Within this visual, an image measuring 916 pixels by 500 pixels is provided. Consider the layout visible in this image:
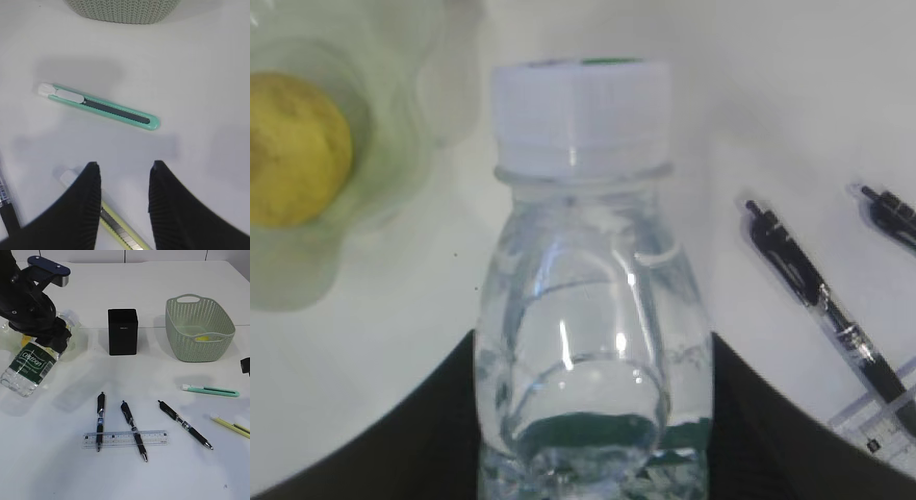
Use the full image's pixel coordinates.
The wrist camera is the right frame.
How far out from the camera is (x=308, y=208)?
25.4 centimetres

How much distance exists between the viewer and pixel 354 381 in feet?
0.913

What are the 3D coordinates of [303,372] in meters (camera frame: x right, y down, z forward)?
(-0.153, 0.076, 0.282)

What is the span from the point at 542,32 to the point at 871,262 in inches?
8.08

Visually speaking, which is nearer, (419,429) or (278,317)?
(419,429)

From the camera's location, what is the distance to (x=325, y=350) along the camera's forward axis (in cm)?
28.1

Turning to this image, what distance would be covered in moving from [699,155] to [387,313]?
0.186m

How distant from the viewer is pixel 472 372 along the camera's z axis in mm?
97

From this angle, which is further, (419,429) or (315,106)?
(315,106)

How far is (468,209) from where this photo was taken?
0.278 m

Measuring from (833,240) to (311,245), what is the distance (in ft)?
0.904

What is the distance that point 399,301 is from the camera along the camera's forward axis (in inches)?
10.97

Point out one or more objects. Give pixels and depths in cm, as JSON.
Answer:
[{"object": "plate", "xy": [407, 156], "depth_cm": 28.3}]

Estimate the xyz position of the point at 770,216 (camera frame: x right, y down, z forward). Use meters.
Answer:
(0.092, -0.008, 0.251)

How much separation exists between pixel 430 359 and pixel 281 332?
86 millimetres

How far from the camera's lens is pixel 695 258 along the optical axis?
0.262m

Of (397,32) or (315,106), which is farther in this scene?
(397,32)

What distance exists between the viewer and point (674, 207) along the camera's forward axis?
0.869 feet
